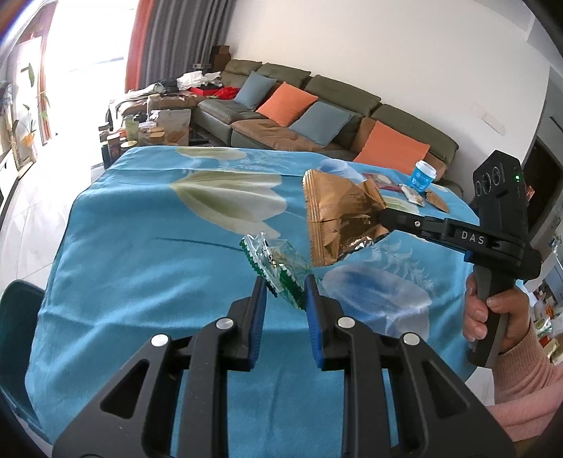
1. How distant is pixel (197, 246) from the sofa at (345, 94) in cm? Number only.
181.7
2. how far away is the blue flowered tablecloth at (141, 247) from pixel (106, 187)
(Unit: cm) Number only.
11.8
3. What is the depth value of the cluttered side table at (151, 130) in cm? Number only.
77.2
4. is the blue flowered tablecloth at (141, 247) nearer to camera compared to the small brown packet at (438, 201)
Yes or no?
Yes.
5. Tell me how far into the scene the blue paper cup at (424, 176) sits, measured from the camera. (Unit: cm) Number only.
42.3
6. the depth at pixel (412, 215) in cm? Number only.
17.5
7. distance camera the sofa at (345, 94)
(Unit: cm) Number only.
150.9
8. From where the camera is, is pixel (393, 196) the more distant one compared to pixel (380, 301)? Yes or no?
Yes.
